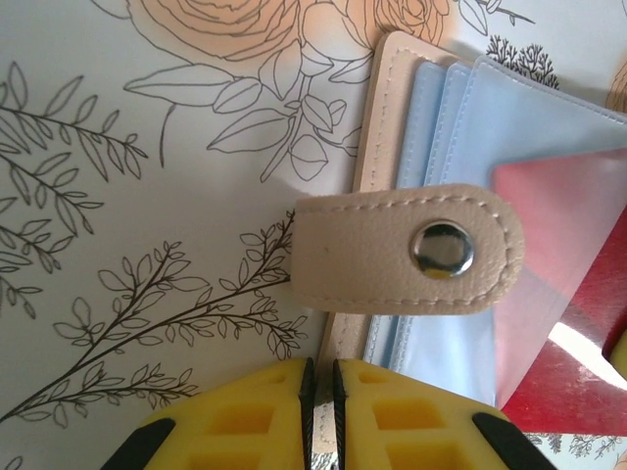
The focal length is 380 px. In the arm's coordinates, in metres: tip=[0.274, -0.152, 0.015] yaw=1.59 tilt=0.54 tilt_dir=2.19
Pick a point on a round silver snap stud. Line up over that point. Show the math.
Round silver snap stud: pixel (443, 248)
Going straight down, the gripper lands at: (322, 373)
Gap right in the image: about 0.002 m
Gap up in the image: about 0.038 m
Image right, in the arm's axes = (cos(yaw), sin(yaw)) = (cos(1.59), sin(1.59)) = (-0.019, 1.000)
Image up, in the arm's axes = (-sin(yaw), cos(yaw)) = (-1.000, -0.019)
Move = gap right * image right + gap up * image up = 0.002 * (-0.019, 1.000) + 0.038 * (-1.000, -0.019) = (-0.038, 0.001) m
New position = tip + move = (0.274, -0.152) + (-0.038, 0.001) = (0.236, -0.151) m
Distance to move = sqrt((-0.038)^2 + 0.001^2) = 0.038 m
Lined up to begin with (within 0.02 m)? 0.038 >= 0.02, so no
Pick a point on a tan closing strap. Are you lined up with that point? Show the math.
Tan closing strap: pixel (371, 250)
Going straight down, the gripper lands at: (322, 373)
Gap right in the image: about -0.005 m, ignoring height (the point only appears right of the landing spot because of the viewpoint)
Gap up in the image: about 0.037 m
Image right, in the arm's axes = (cos(yaw), sin(yaw)) = (cos(1.59), sin(1.59)) = (-0.019, 1.000)
Image up, in the arm's axes = (-sin(yaw), cos(yaw)) = (-1.000, -0.019)
Move = gap right * image right + gap up * image up = -0.005 * (-0.019, 1.000) + 0.037 * (-1.000, -0.019) = (-0.037, -0.006) m
New position = tip + move = (0.274, -0.152) + (-0.037, -0.006) = (0.237, -0.158) m
Distance to move = sqrt((-0.037)^2 + (-0.006)^2) = 0.037 m
Lined up (within 0.02 m)? 0.037 >= 0.02, so no
